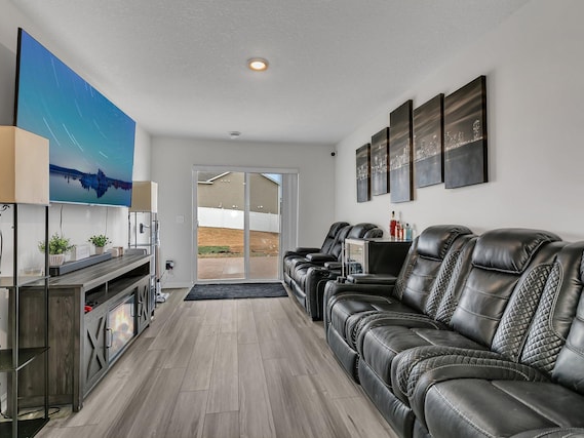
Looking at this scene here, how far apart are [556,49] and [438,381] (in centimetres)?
196

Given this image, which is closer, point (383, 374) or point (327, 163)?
point (383, 374)

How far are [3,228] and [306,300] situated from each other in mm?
2846

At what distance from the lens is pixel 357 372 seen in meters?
2.19

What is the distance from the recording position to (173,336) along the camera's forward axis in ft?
10.6

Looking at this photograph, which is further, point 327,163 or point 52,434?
point 327,163

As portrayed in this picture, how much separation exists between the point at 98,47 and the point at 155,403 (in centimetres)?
265

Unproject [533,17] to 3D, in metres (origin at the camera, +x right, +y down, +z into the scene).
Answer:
(1.49, -1.24, 2.05)

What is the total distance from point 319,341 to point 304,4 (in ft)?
8.94

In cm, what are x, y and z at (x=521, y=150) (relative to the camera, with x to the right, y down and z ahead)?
(149, -45, 216)

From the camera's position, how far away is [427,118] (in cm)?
308

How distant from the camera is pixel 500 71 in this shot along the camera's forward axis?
7.62ft

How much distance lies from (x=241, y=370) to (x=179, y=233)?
3528 mm

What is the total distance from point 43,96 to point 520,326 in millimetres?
3074

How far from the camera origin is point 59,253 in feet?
7.62

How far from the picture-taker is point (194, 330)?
341 cm

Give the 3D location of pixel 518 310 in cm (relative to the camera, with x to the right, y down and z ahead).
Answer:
(116, 47, 170)

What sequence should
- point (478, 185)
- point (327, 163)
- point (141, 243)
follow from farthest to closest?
point (327, 163) → point (141, 243) → point (478, 185)

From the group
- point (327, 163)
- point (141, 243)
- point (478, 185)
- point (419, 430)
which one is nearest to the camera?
point (419, 430)

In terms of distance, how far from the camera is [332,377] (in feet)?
7.91

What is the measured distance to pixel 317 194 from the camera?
6076 millimetres

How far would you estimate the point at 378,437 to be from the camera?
5.77 feet

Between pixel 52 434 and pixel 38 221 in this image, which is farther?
pixel 38 221
